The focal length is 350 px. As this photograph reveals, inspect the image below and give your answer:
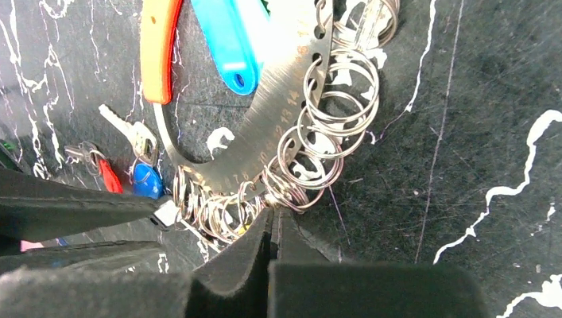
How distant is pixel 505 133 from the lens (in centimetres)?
9.2

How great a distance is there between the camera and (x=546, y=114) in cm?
8.5

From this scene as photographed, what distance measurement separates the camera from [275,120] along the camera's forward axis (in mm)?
133

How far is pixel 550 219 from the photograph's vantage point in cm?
9.2

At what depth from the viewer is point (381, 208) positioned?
124 millimetres

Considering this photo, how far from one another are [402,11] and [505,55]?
0.095ft

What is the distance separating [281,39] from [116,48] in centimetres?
11.0

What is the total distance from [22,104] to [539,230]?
35.6 centimetres

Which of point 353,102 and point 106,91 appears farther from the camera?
point 106,91

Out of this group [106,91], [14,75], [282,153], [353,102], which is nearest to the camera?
[353,102]

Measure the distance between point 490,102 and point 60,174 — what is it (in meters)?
0.326

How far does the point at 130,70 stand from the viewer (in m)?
0.183

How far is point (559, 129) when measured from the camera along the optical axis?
84mm

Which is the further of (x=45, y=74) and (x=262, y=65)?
(x=45, y=74)

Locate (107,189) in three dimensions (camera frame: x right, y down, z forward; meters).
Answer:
(-0.126, 0.022, 0.253)

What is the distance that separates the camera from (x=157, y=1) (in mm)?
145

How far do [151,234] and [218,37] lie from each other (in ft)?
0.538

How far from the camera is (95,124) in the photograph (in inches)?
9.01

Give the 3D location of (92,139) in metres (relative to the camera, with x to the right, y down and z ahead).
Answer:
(-0.129, -0.013, 0.240)

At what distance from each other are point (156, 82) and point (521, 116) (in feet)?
0.475

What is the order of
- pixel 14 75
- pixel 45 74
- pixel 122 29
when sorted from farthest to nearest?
pixel 14 75
pixel 45 74
pixel 122 29

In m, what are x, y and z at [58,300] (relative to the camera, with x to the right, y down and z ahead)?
(-0.020, 0.013, 0.032)

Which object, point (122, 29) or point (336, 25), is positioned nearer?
point (336, 25)
